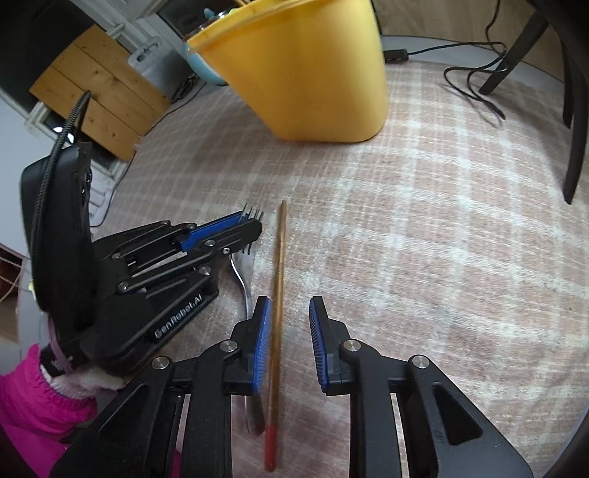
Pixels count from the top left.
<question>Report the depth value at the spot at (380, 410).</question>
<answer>about 45 millimeters</answer>
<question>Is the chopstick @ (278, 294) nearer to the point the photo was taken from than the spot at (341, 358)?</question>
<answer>no</answer>
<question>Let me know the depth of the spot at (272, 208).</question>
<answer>about 192 millimeters</answer>
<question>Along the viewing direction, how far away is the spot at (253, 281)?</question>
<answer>about 176 millimeters</answer>
